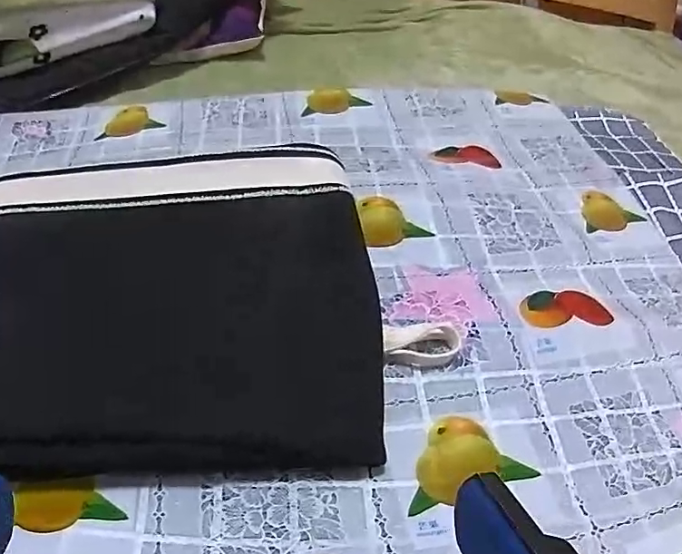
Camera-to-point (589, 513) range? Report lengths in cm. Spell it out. twenty-nine centimetres
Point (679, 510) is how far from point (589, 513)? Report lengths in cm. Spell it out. seven centimetres
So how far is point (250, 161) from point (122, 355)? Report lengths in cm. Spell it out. nineteen centimetres
